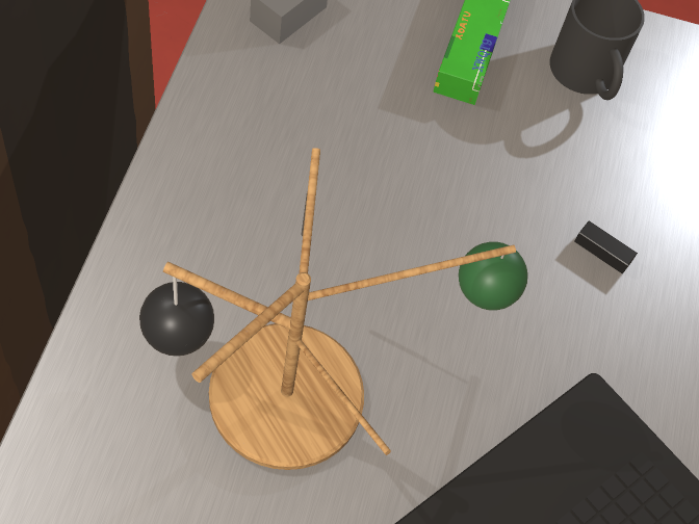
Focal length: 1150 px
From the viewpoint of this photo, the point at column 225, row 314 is 1.107 metres away.
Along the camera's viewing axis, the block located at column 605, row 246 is 1.169 metres out.
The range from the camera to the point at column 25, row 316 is 1.473 metres.
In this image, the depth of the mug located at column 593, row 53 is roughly 1.234 metres.
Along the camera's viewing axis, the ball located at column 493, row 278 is 0.924 metres out.
